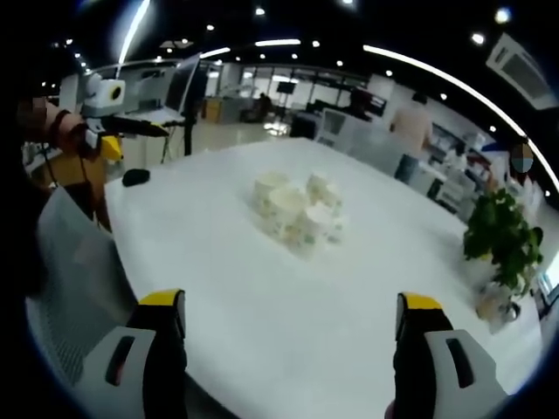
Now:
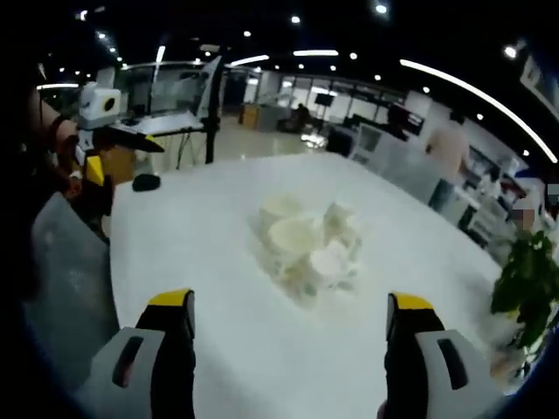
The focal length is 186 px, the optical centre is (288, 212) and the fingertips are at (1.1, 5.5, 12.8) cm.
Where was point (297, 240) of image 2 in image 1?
[292, 202]
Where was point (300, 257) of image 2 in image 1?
[297, 215]
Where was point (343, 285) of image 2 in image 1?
[332, 239]
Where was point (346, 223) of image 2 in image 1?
[326, 189]
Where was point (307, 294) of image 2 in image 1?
[306, 244]
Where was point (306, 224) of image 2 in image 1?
[295, 191]
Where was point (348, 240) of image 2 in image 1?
[330, 203]
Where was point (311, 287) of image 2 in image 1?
[309, 237]
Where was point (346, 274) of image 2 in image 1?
[333, 228]
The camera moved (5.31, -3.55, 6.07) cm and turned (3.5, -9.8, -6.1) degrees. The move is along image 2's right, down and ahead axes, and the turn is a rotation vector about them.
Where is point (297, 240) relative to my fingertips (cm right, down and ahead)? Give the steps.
Same point in image 1: (292, 202)
Lens distortion: small
Corrected for the turn = (292, 202) rotated by (-3.5, 9.8, 6.1) degrees = (325, 216)
Parallax in x = 325 - 297 = 28 px
Pixels from centre = 325 - 288 = 37 px
Depth = (focal length · move right - pixels from centre · move ahead) / parallax = (186 · 5.31 - 37 · 6.07) / 28 = (987.66 - 224.59) / 28 = 763.07 / 28 = 27.3 cm
Right of the camera = (x - centre x) · depth / focal length = (297 - 288) · 27.3 / 186 = 1.3 cm
Down from the camera = (y - centre y) · depth / focal length = (240 - 212) · 27.3 / 186 = 4.1 cm
Offset = (right, down, depth) - fingertips = (1.3, 4.1, 27.3) - (1.1, 5.5, 12.8) = (0.2, -1.4, 14.5) cm
Is that point where the fingertips would close? no
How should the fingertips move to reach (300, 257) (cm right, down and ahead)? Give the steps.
Same point in image 1: (297, 215)
Lens distortion: small
Corrected for the turn = (297, 215) rotated by (-3.5, 9.8, 6.1) degrees = (329, 229)
Parallax in x = 329 - 300 = 29 px
Pixels from centre = 329 - 288 = 41 px
Depth = (focal length · move right - pixels from centre · move ahead) / parallax = (186 · 5.31 - 41 · 6.07) / 29 = (987.66 - 248.87) / 29 = 738.79 / 29 = 25.5 cm
Right of the camera = (x - centre x) · depth / focal length = (300 - 288) · 25.5 / 186 = 1.6 cm
Down from the camera = (y - centre y) · depth / focal length = (257 - 212) · 25.5 / 186 = 6.2 cm
Offset = (right, down, depth) - fingertips = (1.6, 6.2, 25.5) - (1.1, 5.5, 12.8) = (0.5, 0.7, 12.7) cm
Is that point where the fingertips would close? no
